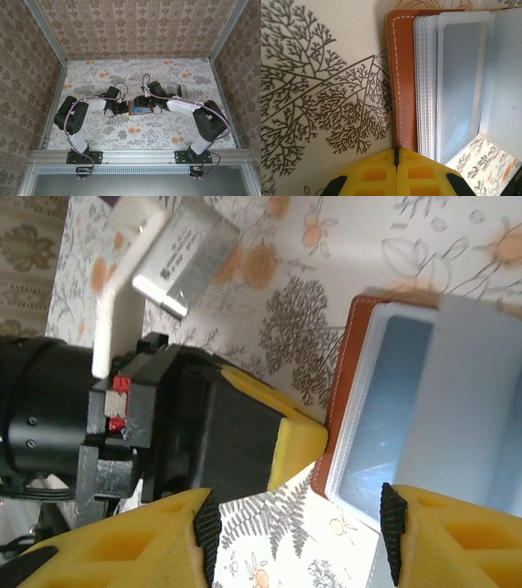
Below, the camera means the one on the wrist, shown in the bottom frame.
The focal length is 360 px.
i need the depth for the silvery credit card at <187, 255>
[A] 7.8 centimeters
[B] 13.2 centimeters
[B] 13.2 centimeters
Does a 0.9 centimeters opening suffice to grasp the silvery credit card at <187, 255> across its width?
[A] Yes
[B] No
[B] No
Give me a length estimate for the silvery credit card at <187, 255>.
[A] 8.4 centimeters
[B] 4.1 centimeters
[B] 4.1 centimeters
